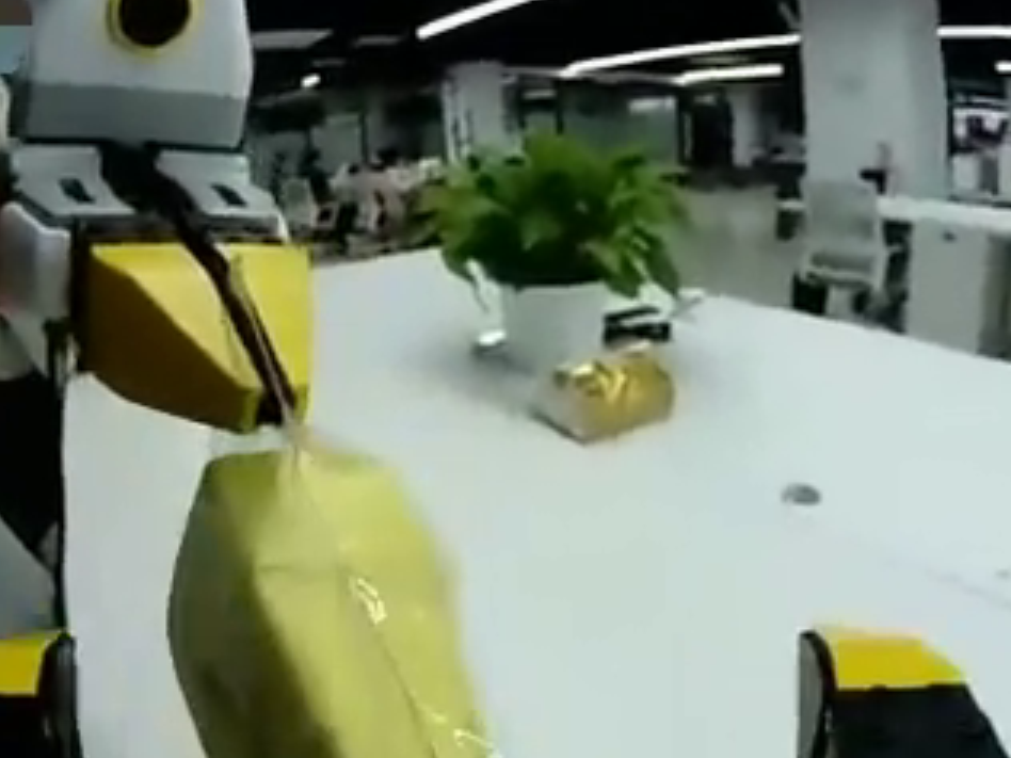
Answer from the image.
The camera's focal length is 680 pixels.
Q1. Length of the gold packet at 603,398? Round it.
A1. ~0.15 metres

Q2. the gold packet at 603,398 how wide
Round it.
A2. ~0.09 metres

Q3. Depth reading at the yellow silicone block at 318,660? Round it.
A3. ~0.09 metres

